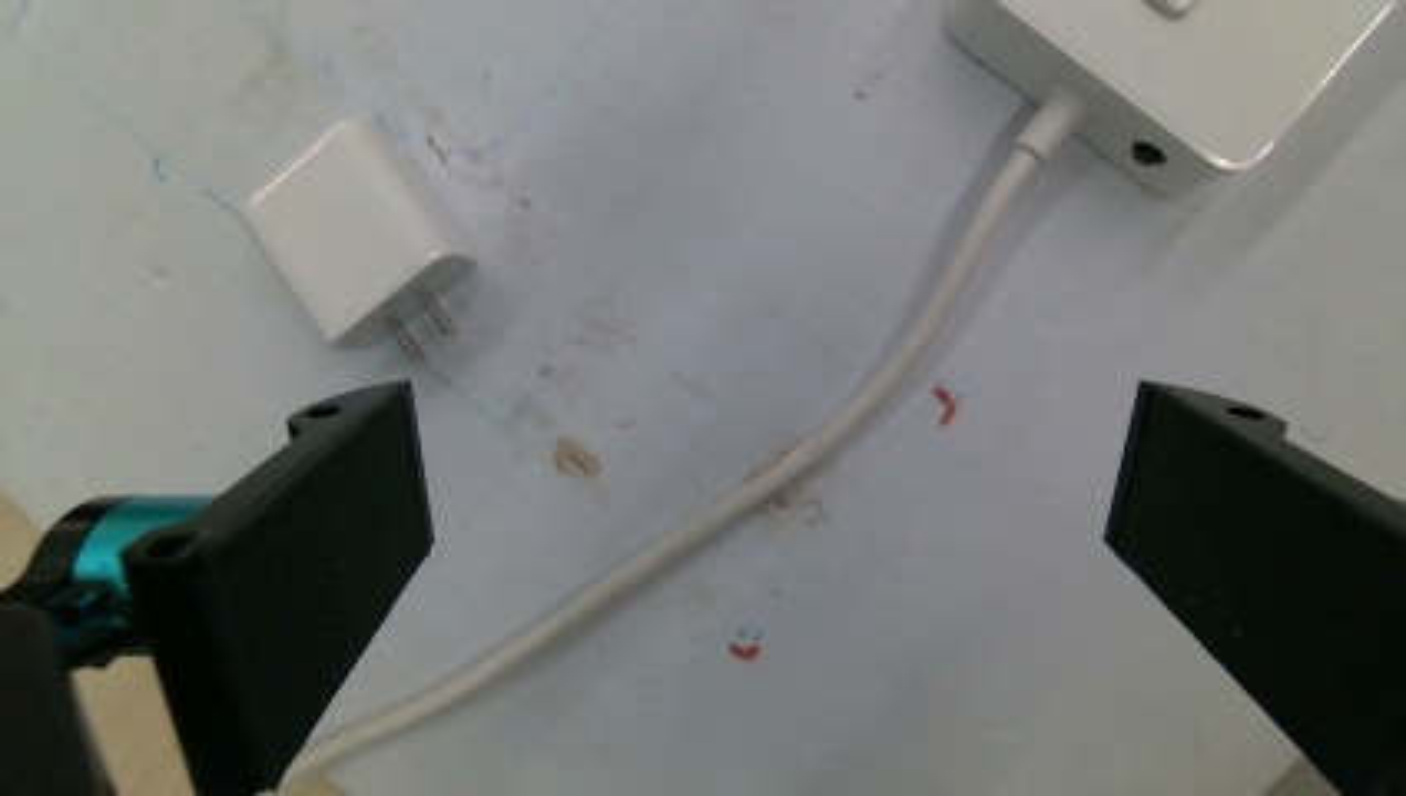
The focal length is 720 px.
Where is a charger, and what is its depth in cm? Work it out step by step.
Location: (353, 230)
Edges: (295, 297), (431, 202)
Span in pixels = √((431 − 295)² + (297 − 202)²) = 166 px
Physical span ≈ 4.8 cm
Distance = focal length × physical span ÷ span in pixels = 720 × 4.8 ÷ 166 = 20.8 cm
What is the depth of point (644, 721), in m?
0.229
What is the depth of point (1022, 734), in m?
0.217
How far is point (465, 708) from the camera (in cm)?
23.5
